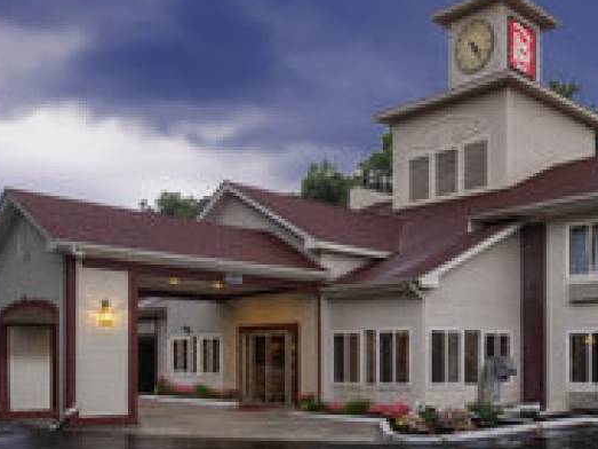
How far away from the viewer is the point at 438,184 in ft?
89.6

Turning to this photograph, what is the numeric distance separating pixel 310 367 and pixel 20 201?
948 cm

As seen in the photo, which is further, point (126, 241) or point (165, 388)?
point (165, 388)

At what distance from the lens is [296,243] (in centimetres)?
2317

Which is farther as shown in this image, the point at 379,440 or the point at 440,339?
the point at 440,339

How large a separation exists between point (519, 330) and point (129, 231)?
37.5ft

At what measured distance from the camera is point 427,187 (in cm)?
2765

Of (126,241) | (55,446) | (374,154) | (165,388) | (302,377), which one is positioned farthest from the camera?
(374,154)

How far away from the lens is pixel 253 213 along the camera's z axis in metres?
25.3

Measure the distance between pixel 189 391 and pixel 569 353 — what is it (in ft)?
42.0

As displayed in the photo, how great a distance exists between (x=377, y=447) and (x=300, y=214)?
10837mm

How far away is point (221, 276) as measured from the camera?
1992 centimetres

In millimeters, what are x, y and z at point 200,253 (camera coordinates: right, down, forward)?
(-2581, 768, 19406)

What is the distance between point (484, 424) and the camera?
17355mm

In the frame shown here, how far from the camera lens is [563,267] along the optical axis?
2109cm

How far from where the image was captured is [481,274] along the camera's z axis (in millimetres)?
20900

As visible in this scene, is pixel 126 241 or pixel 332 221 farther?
pixel 332 221

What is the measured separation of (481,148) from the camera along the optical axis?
26.1m

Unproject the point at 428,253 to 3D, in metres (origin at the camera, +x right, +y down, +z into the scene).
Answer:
(3.69, 0.85, 21.58)

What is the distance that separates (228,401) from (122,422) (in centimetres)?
660

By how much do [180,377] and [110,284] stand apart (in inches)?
398

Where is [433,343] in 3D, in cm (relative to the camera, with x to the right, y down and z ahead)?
(349, 308, 1948)

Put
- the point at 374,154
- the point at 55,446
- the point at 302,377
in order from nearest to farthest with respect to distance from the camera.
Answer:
1. the point at 55,446
2. the point at 302,377
3. the point at 374,154
